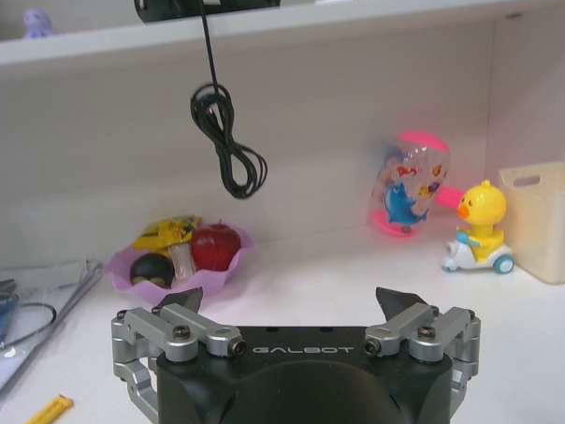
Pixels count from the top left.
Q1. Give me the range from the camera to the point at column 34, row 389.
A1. That's 38.4 centimeters.

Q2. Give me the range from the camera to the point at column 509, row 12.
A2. That's 48.5 centimeters.

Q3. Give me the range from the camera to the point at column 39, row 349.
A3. That's 44.1 centimeters.

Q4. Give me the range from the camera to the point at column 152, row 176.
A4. That's 61.5 centimeters.

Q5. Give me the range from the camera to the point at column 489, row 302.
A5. That's 43.1 centimeters.

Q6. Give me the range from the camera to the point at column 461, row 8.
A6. That's 39.1 centimeters.

